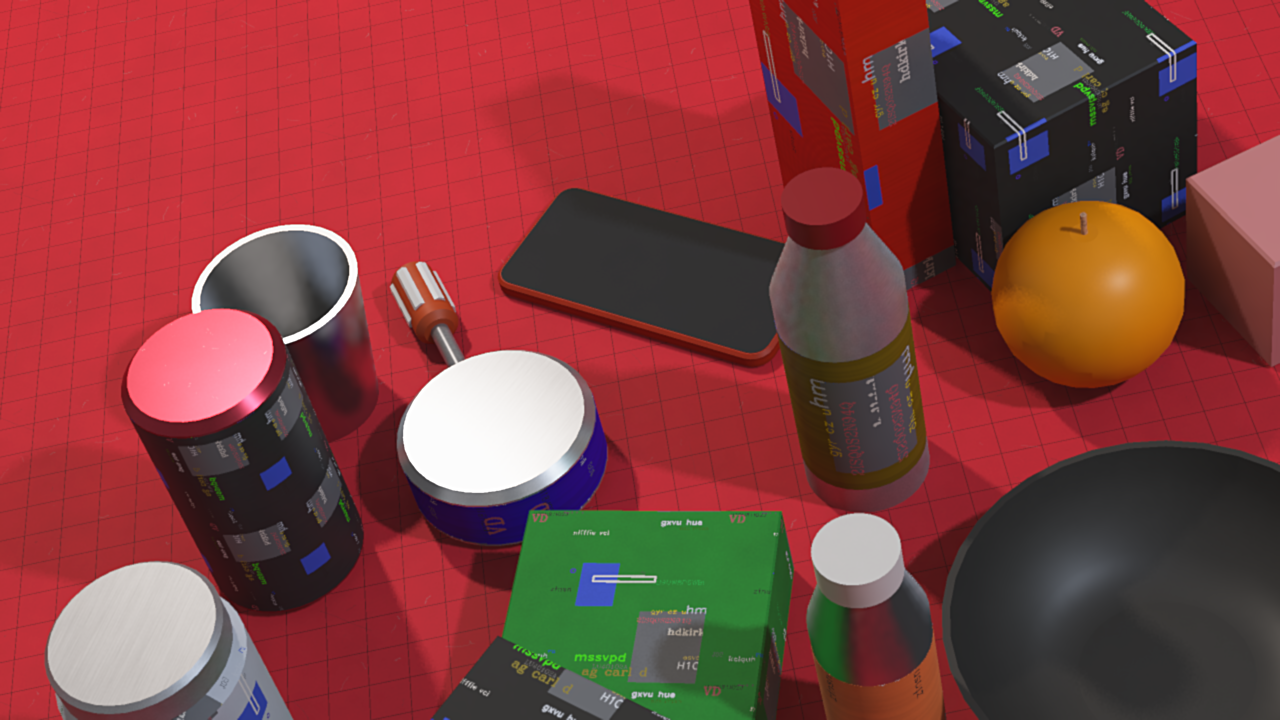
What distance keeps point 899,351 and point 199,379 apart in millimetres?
268

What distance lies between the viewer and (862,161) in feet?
3.130

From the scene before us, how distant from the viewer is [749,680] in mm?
850

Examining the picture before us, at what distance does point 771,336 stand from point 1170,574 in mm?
209

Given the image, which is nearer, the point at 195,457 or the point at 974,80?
the point at 195,457

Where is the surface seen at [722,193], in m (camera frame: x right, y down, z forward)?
(0.039, -0.078, 1.082)

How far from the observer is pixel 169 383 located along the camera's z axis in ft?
2.916

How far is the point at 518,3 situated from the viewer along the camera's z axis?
1205mm

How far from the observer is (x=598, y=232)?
1.068 meters

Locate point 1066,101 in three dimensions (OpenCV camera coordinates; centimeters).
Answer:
(17.3, -10.5, 94.0)

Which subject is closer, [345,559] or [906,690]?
[906,690]

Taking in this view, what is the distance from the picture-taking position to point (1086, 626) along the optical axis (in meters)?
0.881

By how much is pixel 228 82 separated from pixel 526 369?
1.037 ft

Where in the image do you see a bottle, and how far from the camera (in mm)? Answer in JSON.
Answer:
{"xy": [871, 626], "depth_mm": 780}

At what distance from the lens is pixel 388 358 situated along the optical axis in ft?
3.442

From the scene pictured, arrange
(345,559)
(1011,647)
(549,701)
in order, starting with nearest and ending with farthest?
(549,701) < (1011,647) < (345,559)

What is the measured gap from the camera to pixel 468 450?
95.6cm

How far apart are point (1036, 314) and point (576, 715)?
339mm
